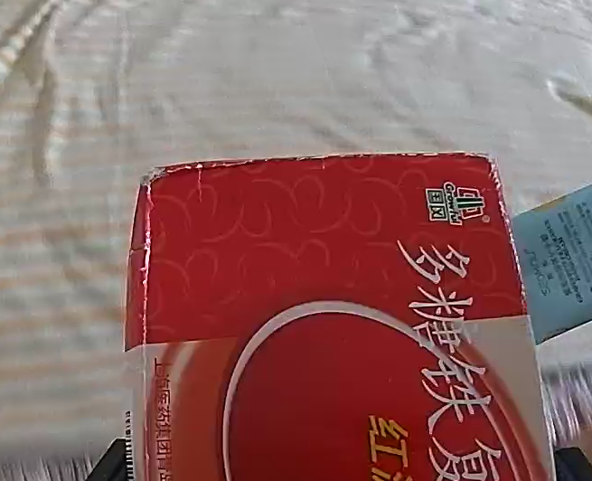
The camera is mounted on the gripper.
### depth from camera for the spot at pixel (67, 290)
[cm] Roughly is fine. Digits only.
20

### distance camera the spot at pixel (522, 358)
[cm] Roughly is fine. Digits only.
10

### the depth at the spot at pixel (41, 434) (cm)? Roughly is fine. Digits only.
17

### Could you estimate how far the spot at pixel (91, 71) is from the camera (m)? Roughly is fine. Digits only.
0.26

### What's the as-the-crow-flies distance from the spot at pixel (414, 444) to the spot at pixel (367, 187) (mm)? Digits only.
52

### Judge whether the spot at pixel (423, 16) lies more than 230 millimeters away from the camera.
Yes.

